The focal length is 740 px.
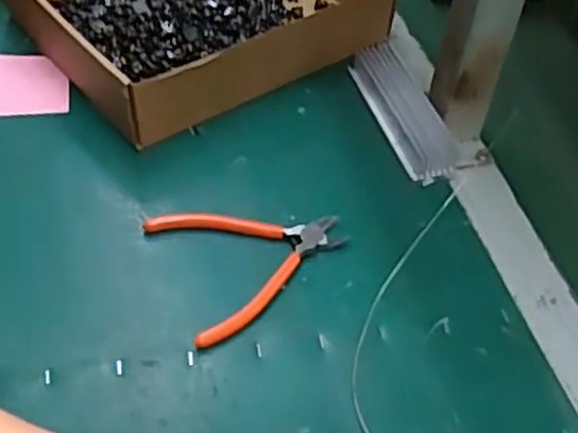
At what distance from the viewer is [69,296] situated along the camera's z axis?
1.757 feet

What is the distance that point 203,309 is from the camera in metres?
0.523

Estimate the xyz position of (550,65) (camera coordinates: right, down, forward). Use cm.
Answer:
(25.5, -14.7, 71.9)

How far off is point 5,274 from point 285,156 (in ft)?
0.787

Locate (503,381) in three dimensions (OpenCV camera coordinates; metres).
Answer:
(0.148, 0.114, 0.502)

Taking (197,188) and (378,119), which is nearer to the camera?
(197,188)

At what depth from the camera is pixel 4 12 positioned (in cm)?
72.1

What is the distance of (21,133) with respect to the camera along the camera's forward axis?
2.111 feet

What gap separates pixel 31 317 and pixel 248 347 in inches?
6.01

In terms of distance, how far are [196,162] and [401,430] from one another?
0.283 metres

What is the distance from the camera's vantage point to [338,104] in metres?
0.683

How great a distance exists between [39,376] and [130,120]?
244mm

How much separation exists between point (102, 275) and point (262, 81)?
24.0 cm

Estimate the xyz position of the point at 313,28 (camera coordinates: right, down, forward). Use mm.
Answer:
(23, -168, 668)

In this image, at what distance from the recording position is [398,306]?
21.13 inches

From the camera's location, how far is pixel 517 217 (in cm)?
59.0

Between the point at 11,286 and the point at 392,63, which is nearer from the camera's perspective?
the point at 11,286

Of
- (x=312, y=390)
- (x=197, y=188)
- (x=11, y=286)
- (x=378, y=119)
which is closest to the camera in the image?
(x=312, y=390)

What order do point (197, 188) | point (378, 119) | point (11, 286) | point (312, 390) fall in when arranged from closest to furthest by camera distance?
point (312, 390)
point (11, 286)
point (197, 188)
point (378, 119)

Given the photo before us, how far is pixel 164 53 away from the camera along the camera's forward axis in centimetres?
67.6

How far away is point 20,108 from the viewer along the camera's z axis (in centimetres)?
65.6

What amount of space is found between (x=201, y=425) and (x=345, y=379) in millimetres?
101

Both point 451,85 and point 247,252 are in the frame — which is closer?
point 247,252
